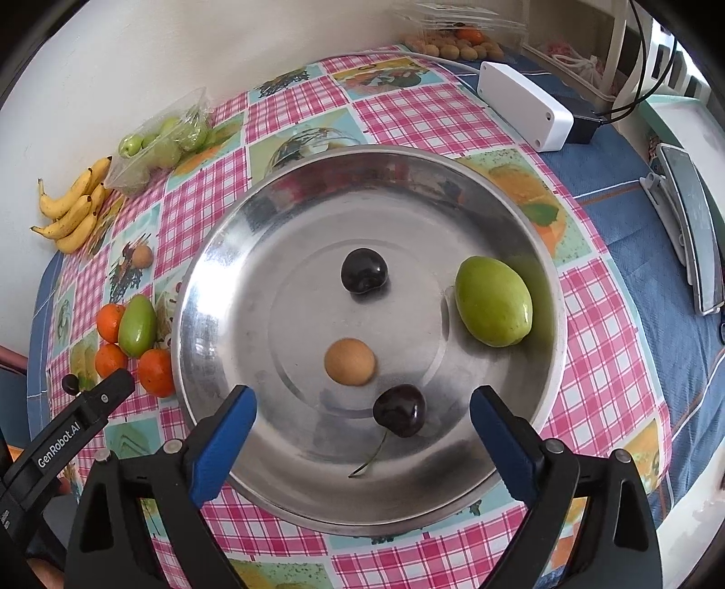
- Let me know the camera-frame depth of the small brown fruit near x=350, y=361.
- About 5.6 inches.
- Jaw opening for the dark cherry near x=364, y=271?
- Roughly 1.1 inches.
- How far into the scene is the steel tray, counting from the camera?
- Depth: 6.9 inches.
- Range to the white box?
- About 6.6 inches from the camera.
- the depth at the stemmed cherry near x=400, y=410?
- The camera is 5.1 inches from the stemmed cherry near x=400, y=410.
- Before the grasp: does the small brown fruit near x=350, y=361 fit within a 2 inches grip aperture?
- Yes.
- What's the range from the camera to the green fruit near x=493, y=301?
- 4.8 inches or so.
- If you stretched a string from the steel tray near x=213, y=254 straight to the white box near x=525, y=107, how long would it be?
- Around 11.5 inches, point to point.
